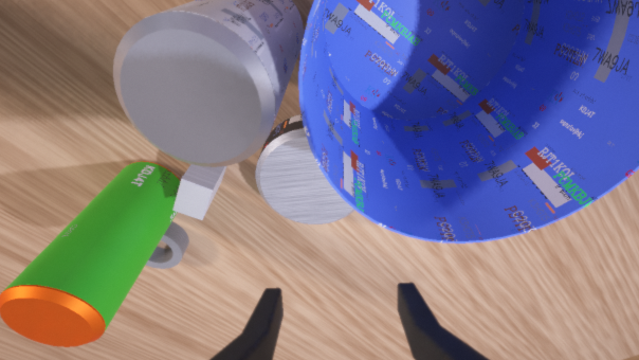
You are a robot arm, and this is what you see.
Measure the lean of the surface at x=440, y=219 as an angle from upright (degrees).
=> 0
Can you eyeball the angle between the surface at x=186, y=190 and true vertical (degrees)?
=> 90
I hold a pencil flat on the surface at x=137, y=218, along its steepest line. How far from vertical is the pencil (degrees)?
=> 0
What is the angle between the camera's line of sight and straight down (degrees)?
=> 33
